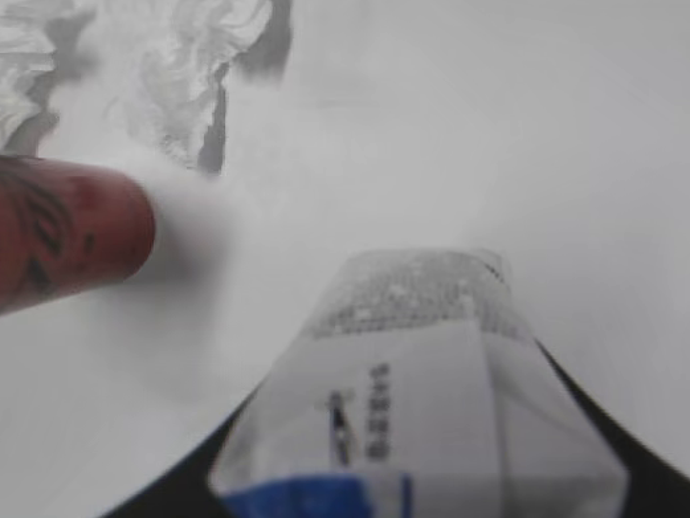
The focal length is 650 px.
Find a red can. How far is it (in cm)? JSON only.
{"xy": [62, 236], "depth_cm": 21.2}
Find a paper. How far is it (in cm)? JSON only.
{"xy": [183, 44], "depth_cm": 28.2}
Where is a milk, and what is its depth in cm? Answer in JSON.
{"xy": [420, 456], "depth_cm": 6.0}
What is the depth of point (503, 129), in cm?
31.1
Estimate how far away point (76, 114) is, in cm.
29.8
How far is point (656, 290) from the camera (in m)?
0.322
